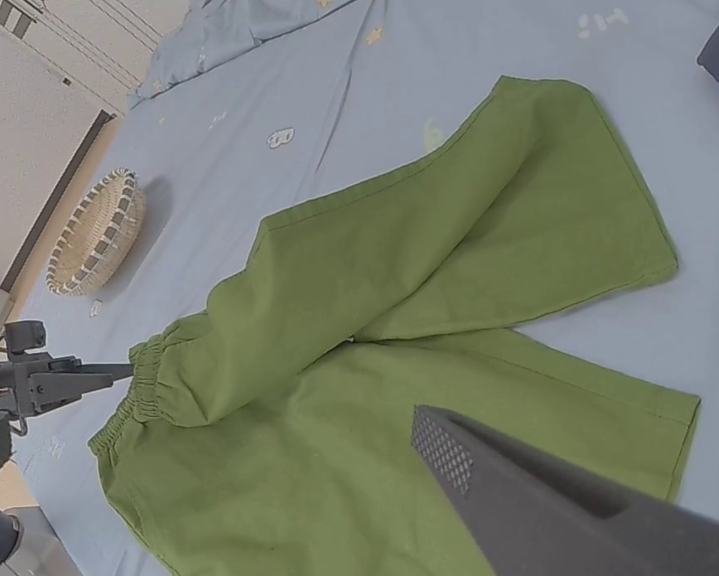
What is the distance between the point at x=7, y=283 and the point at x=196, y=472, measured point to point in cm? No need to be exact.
Roughly 336cm.
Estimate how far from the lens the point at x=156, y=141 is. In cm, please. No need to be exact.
Roughly 85cm.
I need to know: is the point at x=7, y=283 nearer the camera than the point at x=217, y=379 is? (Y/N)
N.
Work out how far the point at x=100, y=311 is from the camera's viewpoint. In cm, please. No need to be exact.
Roughly 64cm.
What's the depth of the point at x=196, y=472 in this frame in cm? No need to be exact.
Roughly 39cm.
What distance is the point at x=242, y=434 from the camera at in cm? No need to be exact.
Roughly 39cm.
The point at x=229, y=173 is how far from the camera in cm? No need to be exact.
Roughly 60cm.
